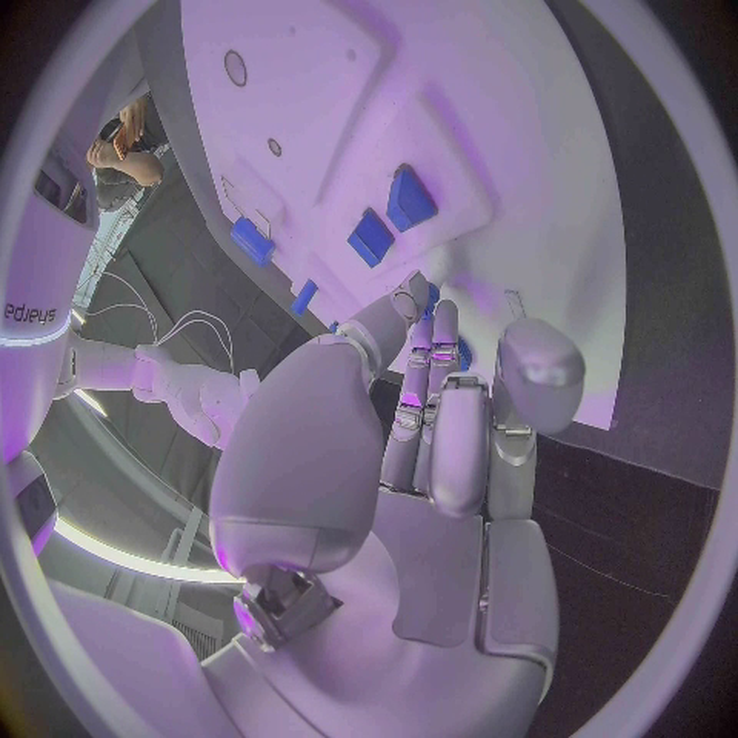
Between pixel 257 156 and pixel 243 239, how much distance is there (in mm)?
143

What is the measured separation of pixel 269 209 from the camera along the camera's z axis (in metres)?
0.164

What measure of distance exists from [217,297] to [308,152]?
1381mm

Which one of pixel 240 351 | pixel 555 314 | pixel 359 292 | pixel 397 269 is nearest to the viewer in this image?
pixel 555 314

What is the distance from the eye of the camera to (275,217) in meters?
0.172

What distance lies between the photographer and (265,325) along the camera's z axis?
3.808 ft

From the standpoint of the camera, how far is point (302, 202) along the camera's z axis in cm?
14.4

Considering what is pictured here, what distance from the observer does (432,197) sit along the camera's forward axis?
80mm

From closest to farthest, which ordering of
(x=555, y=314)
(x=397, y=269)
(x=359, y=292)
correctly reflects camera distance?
(x=555, y=314) → (x=397, y=269) → (x=359, y=292)

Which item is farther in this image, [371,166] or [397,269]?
[397,269]

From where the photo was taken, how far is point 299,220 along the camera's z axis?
0.567ft

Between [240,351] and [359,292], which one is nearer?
[359,292]

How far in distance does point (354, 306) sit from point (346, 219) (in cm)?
10.8

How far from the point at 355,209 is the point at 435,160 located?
6.4 cm

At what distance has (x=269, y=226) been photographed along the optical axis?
176mm

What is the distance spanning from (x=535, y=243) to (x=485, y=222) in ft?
0.082

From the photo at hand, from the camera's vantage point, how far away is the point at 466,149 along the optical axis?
2.37 inches

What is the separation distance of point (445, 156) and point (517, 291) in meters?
0.067

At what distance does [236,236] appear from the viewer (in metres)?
0.233

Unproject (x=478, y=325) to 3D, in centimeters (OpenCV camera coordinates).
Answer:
(7.3, -2.5, 13.2)

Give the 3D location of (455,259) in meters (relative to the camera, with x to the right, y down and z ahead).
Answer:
(0.047, -0.050, 0.107)

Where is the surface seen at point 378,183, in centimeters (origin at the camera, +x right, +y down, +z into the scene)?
(0.3, -7.6, 9.1)

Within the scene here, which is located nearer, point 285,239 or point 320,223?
point 320,223
